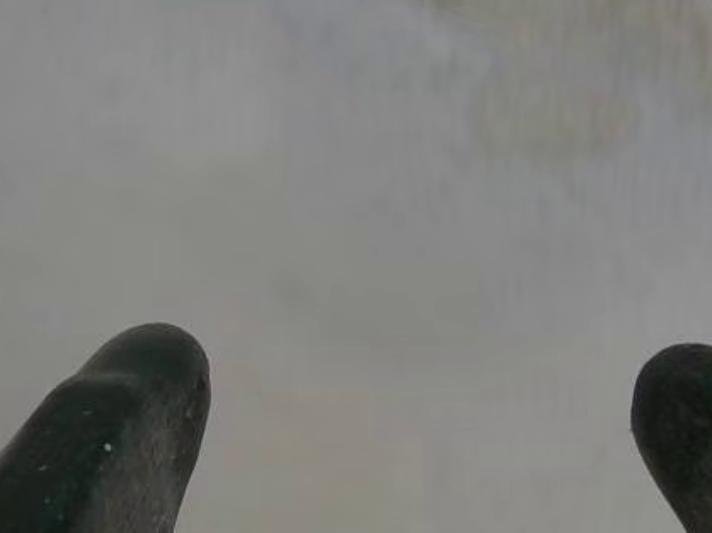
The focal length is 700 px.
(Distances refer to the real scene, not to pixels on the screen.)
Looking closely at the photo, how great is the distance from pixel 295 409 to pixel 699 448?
0.516 ft

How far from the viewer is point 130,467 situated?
70mm

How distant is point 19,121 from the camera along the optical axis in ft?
0.624

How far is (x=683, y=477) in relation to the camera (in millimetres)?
87

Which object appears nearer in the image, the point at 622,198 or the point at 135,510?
the point at 135,510

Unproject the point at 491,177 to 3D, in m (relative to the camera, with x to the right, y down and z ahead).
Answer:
(0.036, -0.023, 0.182)

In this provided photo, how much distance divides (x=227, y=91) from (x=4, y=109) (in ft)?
0.203

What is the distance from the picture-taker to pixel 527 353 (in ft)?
0.674

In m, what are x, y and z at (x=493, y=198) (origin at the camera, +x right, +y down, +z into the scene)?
(0.037, -0.018, 0.185)

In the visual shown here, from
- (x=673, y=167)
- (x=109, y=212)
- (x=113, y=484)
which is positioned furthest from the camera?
(x=109, y=212)

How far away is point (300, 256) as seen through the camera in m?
0.199

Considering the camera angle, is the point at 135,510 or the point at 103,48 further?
the point at 103,48

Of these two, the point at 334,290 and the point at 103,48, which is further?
the point at 334,290

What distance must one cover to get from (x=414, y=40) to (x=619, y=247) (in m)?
0.078

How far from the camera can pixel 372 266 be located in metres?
0.198

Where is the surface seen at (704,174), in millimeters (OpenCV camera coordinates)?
(89, -23, 174)

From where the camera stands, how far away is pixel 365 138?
181 mm

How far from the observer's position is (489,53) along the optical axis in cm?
16.8

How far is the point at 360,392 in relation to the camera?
0.721 ft

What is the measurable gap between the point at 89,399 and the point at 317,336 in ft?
0.457

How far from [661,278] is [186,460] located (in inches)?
5.72

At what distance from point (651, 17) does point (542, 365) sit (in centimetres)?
10.0

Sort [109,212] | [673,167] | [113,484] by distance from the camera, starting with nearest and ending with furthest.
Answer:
[113,484]
[673,167]
[109,212]
